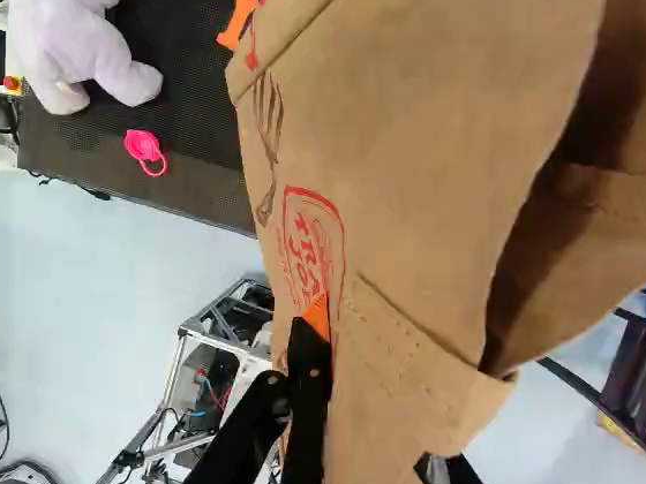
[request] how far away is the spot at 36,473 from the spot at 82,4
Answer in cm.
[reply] That's roughly 238 centimetres.
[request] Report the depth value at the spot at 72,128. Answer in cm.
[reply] Maybe 55 centimetres.
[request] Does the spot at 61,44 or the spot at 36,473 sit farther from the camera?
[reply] The spot at 36,473 is the more distant one.
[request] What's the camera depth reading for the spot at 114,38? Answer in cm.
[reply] Maybe 45 centimetres.
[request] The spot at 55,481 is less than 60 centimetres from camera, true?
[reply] Nope.
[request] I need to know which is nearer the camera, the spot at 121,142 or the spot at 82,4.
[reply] The nearer one is the spot at 82,4.
